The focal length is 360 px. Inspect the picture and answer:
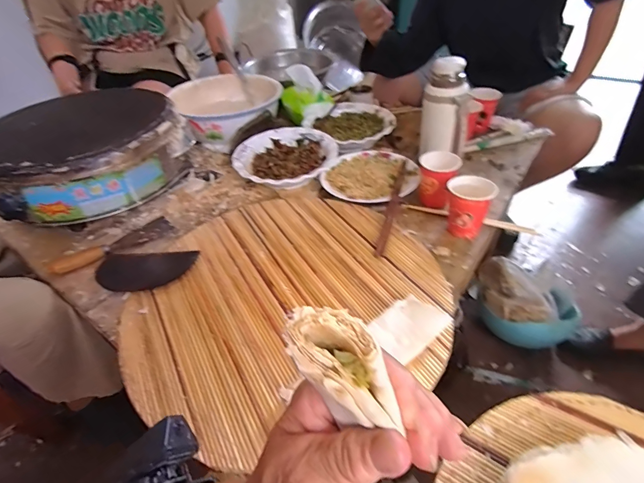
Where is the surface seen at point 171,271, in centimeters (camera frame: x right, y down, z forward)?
(-23.7, 4.8, 56.2)

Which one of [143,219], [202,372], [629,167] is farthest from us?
[629,167]

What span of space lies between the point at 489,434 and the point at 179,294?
51.0 cm

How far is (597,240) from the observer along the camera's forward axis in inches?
59.45

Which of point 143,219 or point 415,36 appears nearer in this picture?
point 143,219

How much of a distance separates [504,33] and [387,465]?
1361mm

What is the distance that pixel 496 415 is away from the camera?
56.8 centimetres

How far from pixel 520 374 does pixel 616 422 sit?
0.384 metres

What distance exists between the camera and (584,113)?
0.992 meters

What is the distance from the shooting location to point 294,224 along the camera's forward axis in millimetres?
641

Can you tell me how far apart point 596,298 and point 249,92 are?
3.961ft

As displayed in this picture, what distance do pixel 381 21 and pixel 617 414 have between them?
994 mm

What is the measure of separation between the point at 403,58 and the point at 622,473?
136.9 centimetres

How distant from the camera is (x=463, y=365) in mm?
875

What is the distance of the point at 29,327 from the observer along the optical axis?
559 millimetres

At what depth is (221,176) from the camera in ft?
2.696

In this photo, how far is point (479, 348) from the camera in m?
0.977

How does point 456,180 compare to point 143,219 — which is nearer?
point 456,180

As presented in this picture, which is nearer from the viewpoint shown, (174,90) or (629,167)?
(174,90)

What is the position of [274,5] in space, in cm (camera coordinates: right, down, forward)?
(-25.1, -122.8, 187.1)

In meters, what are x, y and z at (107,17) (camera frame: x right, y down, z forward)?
(-0.702, -0.730, 1.162)

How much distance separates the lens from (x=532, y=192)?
151.1 centimetres

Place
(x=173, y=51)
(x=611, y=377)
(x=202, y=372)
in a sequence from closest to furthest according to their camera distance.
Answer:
1. (x=202, y=372)
2. (x=611, y=377)
3. (x=173, y=51)
